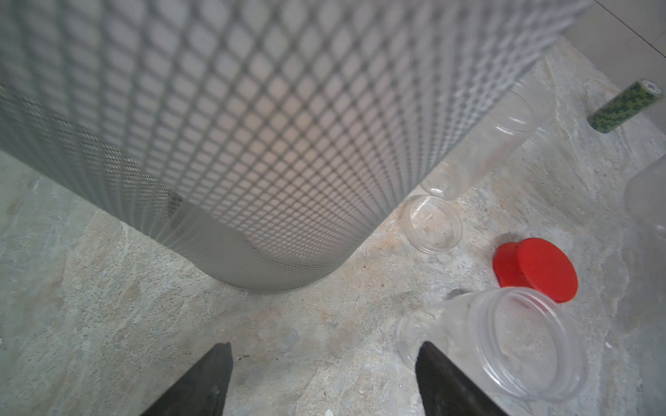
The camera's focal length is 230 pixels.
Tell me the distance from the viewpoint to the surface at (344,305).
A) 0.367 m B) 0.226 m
B)
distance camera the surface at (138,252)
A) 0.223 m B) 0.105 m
A)
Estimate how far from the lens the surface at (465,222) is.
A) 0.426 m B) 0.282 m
B)
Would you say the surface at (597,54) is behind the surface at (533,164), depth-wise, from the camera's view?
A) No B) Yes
B)
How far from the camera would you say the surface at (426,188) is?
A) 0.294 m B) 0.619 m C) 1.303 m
A)
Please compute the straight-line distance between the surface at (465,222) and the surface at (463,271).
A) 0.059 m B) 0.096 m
A)
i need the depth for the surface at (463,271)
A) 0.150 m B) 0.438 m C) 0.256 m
C)
